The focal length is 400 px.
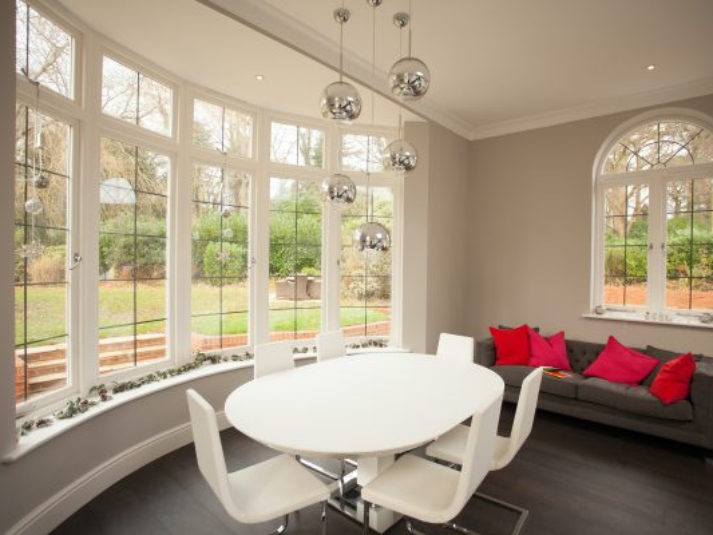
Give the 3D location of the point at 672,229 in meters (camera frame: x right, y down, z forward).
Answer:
(3.05, -0.37, 3.77)

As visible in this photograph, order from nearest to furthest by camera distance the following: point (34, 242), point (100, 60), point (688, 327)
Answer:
point (34, 242) → point (100, 60) → point (688, 327)

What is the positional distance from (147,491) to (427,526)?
1735 millimetres

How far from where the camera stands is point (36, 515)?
2.11m

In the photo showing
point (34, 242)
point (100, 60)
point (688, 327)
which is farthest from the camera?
point (688, 327)

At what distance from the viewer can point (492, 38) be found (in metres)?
2.89

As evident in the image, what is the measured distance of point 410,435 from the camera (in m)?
1.71

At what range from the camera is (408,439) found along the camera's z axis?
168cm

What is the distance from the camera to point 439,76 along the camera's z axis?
352 cm

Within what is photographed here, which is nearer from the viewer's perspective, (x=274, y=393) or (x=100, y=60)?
(x=274, y=393)

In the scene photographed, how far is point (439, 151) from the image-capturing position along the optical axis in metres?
4.36

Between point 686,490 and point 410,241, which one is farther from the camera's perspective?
point 410,241

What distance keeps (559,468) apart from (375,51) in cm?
338

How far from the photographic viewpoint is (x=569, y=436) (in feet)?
10.9

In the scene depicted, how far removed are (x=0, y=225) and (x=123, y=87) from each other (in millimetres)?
1539

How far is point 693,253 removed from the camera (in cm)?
366

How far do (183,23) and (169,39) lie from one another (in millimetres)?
258

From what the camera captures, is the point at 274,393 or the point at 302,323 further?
the point at 302,323

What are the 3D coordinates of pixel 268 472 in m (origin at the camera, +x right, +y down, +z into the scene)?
(-0.42, 0.98, 1.92)

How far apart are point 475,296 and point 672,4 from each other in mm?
3140

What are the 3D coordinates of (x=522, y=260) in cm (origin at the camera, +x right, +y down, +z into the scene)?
(190, -8, 451)

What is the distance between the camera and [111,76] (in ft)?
9.49

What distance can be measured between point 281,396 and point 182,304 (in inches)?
66.2
